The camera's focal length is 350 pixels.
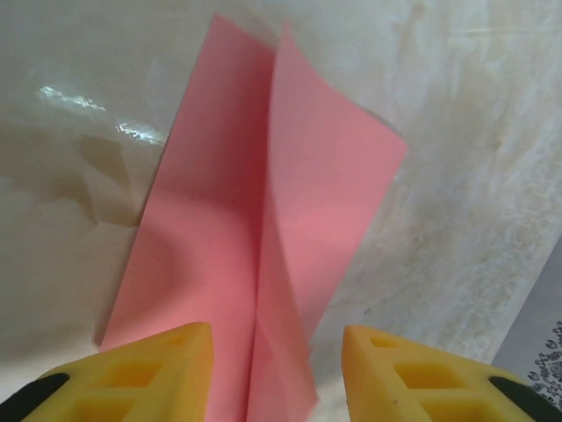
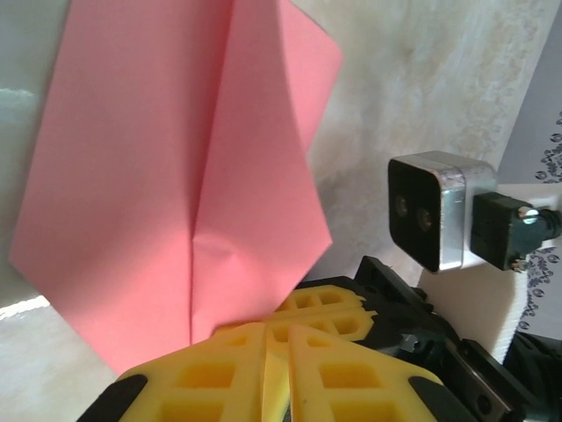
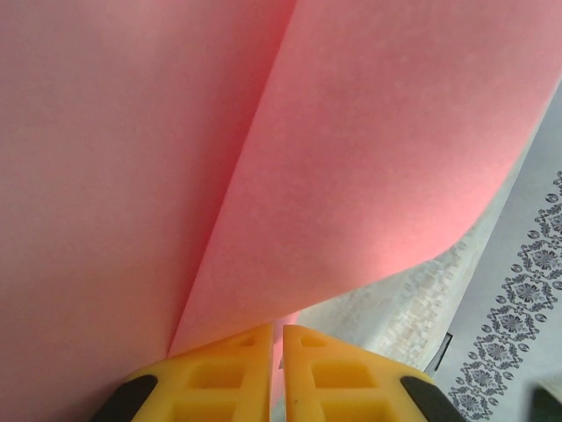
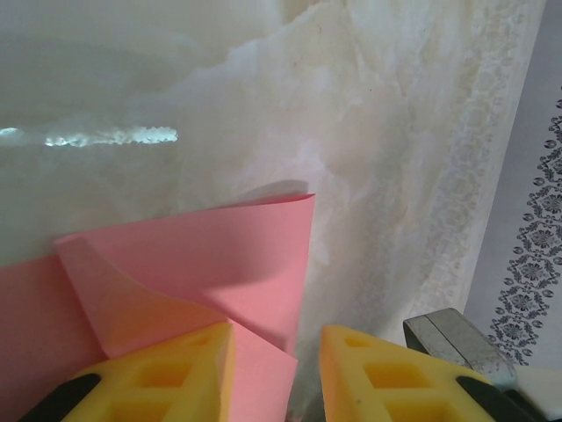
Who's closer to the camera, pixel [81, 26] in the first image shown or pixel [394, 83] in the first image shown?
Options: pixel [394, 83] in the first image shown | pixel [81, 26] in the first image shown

pixel [81, 26] in the first image shown

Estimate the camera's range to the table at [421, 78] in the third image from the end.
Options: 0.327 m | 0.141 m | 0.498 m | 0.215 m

0.215 m

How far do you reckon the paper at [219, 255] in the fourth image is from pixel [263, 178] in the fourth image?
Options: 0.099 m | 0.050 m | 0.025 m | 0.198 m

0.025 m

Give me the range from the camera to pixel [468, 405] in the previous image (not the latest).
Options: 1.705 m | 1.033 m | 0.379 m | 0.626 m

0.626 m

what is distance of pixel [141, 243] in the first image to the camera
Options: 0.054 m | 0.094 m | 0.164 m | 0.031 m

0.094 m

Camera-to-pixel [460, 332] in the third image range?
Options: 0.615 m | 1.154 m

0.615 m

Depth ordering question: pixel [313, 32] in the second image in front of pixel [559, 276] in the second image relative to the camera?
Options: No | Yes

Yes

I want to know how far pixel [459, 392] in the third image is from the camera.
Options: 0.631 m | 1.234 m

0.631 m

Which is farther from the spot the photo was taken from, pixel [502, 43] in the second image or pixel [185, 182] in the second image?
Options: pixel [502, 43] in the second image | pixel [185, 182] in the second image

pixel [502, 43] in the second image

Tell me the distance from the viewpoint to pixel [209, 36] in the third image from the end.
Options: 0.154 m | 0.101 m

0.101 m

